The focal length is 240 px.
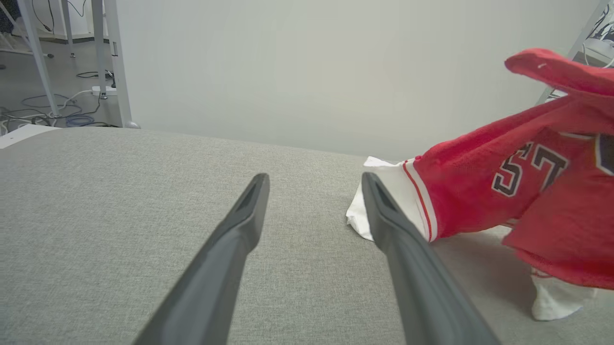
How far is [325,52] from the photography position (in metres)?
0.584

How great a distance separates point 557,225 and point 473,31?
0.584m

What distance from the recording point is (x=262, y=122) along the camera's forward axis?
676 millimetres

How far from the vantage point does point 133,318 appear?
0.171 meters

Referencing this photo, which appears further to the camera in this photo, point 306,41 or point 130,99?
point 130,99

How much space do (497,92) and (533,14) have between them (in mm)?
202

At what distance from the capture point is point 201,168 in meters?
0.338

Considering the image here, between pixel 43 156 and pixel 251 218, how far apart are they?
405 millimetres

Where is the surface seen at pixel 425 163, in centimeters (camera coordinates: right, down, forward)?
(14.0, -0.1, 27.1)

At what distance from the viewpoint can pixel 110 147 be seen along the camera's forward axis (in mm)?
347

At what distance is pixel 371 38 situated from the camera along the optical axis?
0.569 m

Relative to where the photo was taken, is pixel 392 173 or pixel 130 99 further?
pixel 130 99

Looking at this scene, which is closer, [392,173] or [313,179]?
[392,173]

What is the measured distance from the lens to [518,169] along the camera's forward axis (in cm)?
21.3

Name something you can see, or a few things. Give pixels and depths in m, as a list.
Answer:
- garment (518, 187): 0.217 m

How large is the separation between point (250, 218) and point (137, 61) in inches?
27.39

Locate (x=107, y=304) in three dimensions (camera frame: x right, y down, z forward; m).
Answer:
(-0.153, 0.109, 0.174)

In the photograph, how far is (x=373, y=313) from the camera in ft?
0.698
